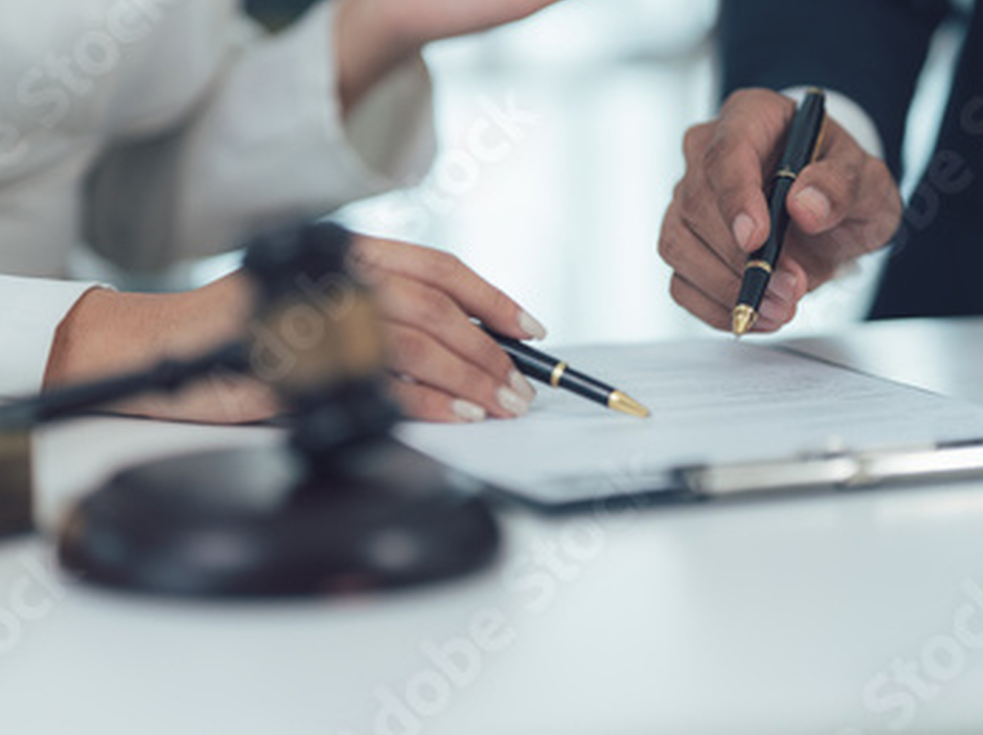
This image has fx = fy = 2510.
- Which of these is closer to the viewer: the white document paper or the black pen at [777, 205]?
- the white document paper
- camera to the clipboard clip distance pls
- 34.7 inches
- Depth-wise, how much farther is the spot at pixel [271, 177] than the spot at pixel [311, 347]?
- 24.7 inches
